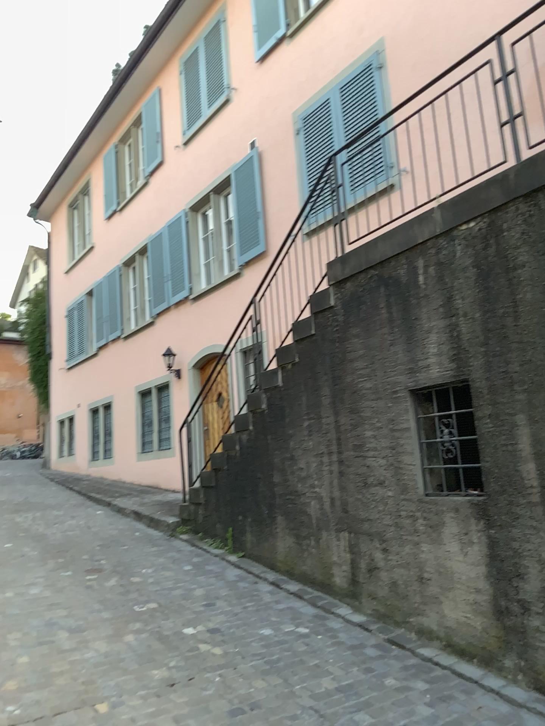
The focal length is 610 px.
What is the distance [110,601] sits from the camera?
4.72m

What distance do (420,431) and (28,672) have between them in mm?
2863

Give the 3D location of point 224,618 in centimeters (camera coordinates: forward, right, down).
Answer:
(436, -36, 185)

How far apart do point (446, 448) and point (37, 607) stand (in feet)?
10.7

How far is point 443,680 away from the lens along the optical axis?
348 cm

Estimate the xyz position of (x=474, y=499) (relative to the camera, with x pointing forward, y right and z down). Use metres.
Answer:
(3.70, 1.23, 0.85)

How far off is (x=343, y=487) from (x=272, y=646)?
1.34 m

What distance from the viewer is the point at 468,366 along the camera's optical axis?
149 inches

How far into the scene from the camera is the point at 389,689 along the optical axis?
11.0ft

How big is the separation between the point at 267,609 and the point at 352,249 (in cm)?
284

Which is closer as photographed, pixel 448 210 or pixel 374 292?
pixel 448 210

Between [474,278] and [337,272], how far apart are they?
1.34 metres

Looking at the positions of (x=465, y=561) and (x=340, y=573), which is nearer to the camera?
(x=465, y=561)

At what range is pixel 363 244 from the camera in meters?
4.70

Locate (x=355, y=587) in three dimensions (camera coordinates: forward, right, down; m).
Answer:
(4.62, 0.62, 1.73)

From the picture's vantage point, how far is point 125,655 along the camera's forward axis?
369 centimetres

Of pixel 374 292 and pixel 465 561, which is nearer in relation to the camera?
pixel 465 561

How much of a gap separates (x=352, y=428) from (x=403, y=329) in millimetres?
921

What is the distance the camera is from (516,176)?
11.5ft

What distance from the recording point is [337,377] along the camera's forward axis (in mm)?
4871

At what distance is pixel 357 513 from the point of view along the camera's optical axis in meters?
4.62
